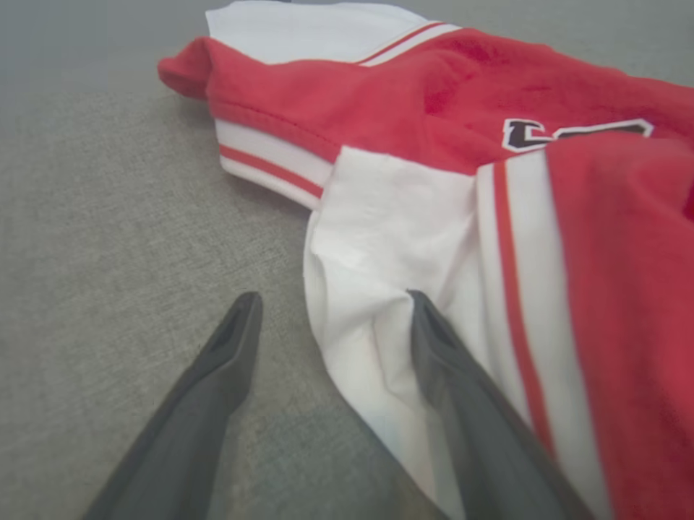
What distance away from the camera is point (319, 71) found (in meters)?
0.13

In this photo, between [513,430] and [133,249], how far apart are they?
11.8cm

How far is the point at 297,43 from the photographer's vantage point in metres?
0.18

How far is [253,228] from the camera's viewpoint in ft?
0.41

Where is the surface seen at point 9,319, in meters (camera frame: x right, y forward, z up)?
(-0.098, 0.099, -0.017)

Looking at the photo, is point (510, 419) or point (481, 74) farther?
point (481, 74)

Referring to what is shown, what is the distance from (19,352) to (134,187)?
66 mm

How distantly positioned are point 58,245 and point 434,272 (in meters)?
0.12

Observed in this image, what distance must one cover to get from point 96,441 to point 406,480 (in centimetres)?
7.6

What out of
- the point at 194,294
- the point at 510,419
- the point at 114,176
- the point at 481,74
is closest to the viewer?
the point at 510,419

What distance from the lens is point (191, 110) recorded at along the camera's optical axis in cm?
16.2

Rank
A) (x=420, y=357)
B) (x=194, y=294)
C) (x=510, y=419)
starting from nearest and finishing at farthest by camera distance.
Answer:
(x=510, y=419) → (x=420, y=357) → (x=194, y=294)

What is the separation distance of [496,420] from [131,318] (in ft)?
0.32

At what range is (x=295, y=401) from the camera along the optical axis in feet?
0.31

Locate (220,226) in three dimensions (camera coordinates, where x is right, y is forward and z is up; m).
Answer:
(-0.044, 0.125, 0.012)

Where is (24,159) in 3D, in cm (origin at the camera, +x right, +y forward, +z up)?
(-13.1, 13.7, 4.1)

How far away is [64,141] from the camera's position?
0.14 meters

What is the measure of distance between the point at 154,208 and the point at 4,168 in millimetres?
69

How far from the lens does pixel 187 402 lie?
66 mm

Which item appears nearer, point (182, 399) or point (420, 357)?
point (182, 399)

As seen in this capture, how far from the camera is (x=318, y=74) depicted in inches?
4.92

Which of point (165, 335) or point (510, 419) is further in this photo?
point (165, 335)

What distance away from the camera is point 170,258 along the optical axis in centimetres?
11.5
